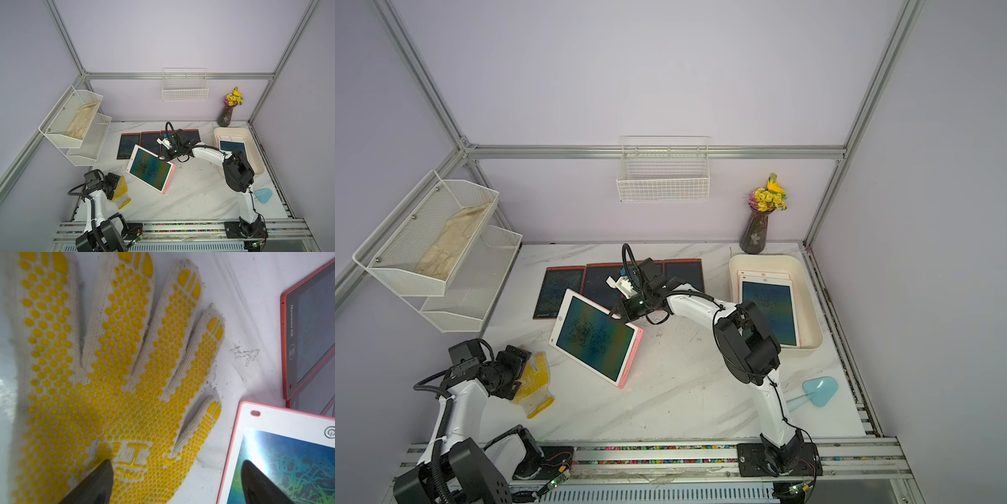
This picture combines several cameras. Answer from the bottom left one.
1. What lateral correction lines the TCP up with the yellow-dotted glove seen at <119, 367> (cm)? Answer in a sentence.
Taken left-right from the claw, the yellow-dotted glove seen at <119, 367> is located 3.6 cm left.
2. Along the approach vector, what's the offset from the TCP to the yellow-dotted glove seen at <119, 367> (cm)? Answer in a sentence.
The yellow-dotted glove seen at <119, 367> lies ahead of the gripper tips, along the gripper axis, by 2.0 cm.
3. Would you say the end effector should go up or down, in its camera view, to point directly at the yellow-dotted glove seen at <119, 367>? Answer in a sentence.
Per the wrist feed, pointing the jaws at the yellow-dotted glove seen at <119, 367> needs a move up.
